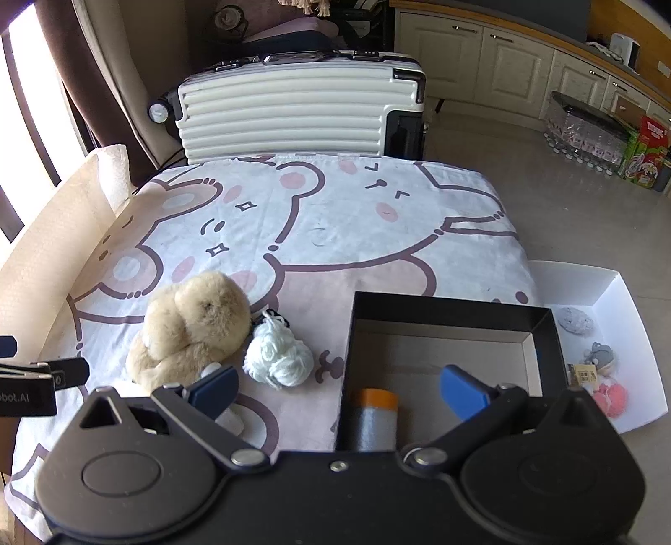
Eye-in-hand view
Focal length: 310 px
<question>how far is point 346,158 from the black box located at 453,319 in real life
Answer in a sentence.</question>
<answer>I'd say 379mm.</answer>
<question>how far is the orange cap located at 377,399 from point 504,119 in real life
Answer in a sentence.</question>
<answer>I'd say 1464mm.</answer>
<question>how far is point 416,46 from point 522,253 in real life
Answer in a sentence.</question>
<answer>I'd say 1097mm.</answer>
